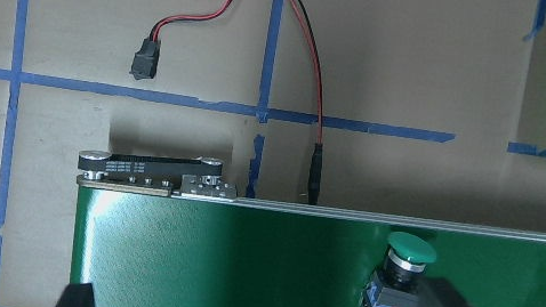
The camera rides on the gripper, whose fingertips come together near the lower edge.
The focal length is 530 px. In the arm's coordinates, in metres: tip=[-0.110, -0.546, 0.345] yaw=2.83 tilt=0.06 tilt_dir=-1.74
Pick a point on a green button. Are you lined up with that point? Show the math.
Green button: at (409, 248)
Spot straight below the gripper: (230, 142)
Gap right in the picture ≈ 0.138 m
Gap up in the picture ≈ -0.075 m
Picture right, in the arm's axes = (cos(yaw), sin(yaw)) = (cos(2.83), sin(2.83)) = (-0.952, 0.307)
Picture up, in the arm's axes = (-sin(yaw), cos(yaw)) = (-0.307, -0.952)
Move = gap right * picture right + gap up * picture up = 0.138 * (-0.952, 0.307) + (-0.075) * (-0.307, -0.952) = (-0.108, 0.114) m
Target = tip + move = (-0.110, -0.546) + (-0.108, 0.114) = (-0.218, -0.432) m
Length of the move = sqrt((-0.108)^2 + 0.114^2) = 0.157 m
Lined up (within 0.02 m)? 0.157 >= 0.02, so no
